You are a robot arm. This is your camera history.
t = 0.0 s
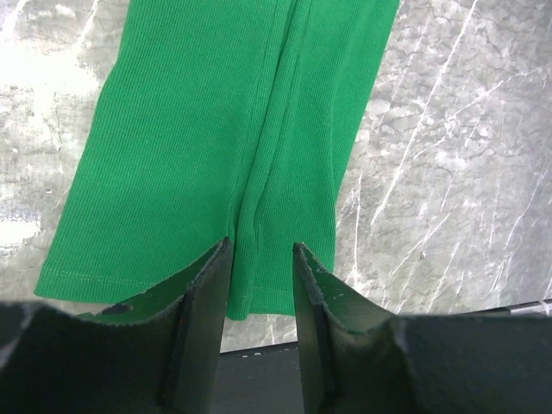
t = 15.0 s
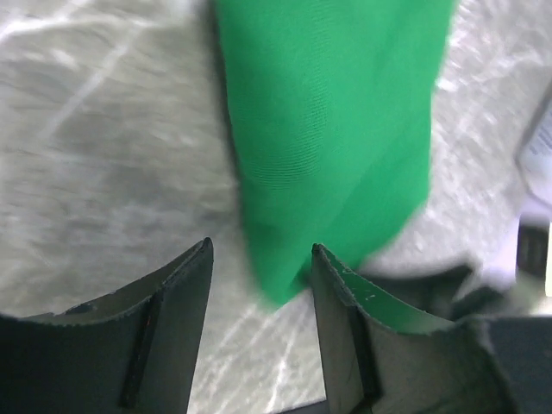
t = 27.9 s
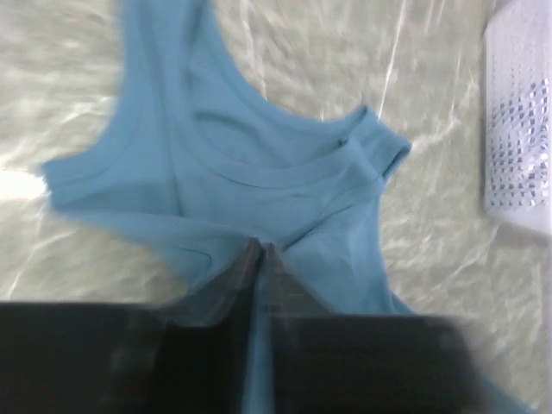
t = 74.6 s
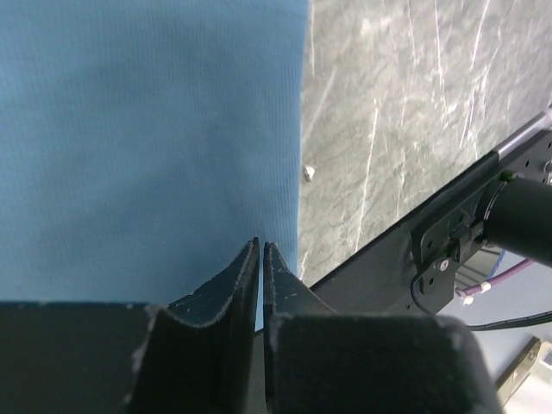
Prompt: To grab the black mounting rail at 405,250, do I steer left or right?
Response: The black mounting rail at 405,250? right.

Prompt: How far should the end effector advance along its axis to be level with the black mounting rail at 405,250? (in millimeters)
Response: Looks like 60 mm.

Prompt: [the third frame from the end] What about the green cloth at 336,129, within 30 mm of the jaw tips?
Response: no

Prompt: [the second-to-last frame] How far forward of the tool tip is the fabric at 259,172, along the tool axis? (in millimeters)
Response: Looks like 149 mm.

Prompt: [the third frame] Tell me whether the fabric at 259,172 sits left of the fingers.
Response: yes

